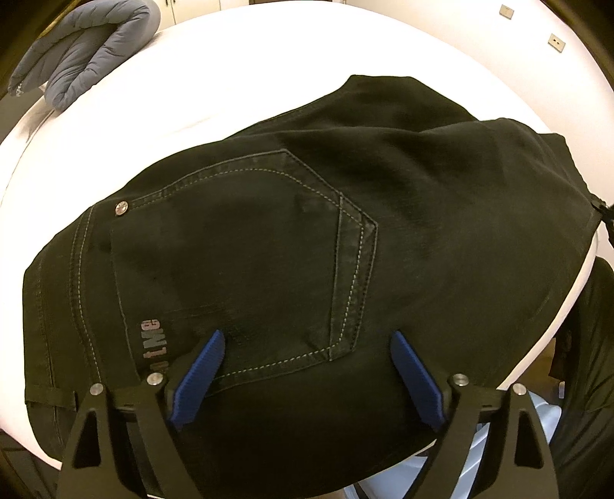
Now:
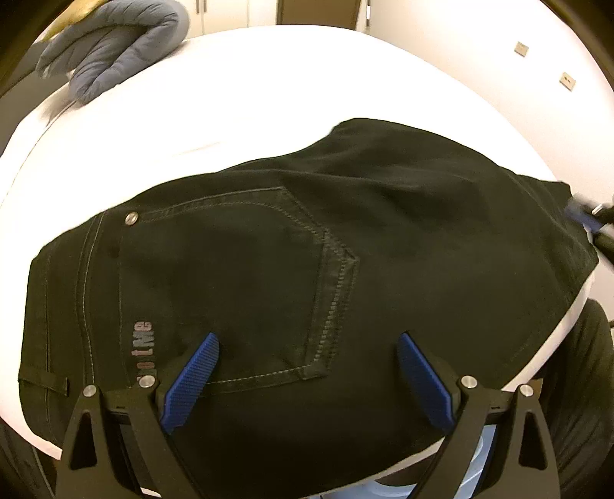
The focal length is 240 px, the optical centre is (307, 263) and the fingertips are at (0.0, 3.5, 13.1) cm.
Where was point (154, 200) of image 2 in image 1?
[146, 184]
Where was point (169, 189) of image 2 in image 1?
[161, 169]
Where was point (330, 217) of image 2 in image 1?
[343, 178]
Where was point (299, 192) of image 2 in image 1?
[306, 154]
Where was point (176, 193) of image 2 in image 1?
[169, 172]
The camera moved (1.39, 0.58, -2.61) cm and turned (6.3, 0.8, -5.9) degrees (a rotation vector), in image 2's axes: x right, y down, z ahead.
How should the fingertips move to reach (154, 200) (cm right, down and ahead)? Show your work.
Same point in image 1: (146, 184)
Lens distortion: too large to triangulate
Depth ~ 17.2 cm
Right of the camera ~ -13.2 cm
Down from the camera ~ -5.4 cm
Offset = (right, down, depth) - fingertips = (-13.2, -5.4, 17.2) - (0.0, 3.5, 13.1) = (-13.2, -8.9, 4.1) cm
Between the fingers? no
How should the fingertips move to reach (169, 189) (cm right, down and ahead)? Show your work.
Same point in image 1: (161, 169)
Lens distortion: too large to triangulate
Depth ~ 17.4 cm
Right of the camera ~ -11.8 cm
Down from the camera ~ -6.3 cm
Offset = (right, down, depth) - fingertips = (-11.8, -6.3, 17.4) - (0.0, 3.5, 13.1) = (-11.8, -9.8, 4.3) cm
Between the fingers? no
